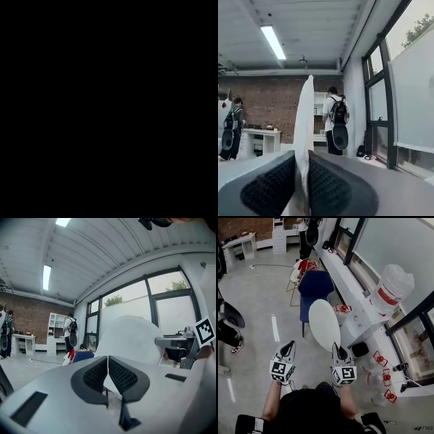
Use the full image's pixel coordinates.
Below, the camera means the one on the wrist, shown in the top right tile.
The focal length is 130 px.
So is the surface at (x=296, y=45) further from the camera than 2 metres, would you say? yes
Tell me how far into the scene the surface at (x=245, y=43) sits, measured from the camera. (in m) 2.60
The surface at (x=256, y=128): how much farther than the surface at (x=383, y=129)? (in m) 1.26
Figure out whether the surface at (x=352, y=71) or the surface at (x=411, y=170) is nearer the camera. surface at (x=411, y=170)
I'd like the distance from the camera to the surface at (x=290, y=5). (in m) 1.68
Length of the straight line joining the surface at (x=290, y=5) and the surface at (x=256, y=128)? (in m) 3.56
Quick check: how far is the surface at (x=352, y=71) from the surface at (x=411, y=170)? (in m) 2.36
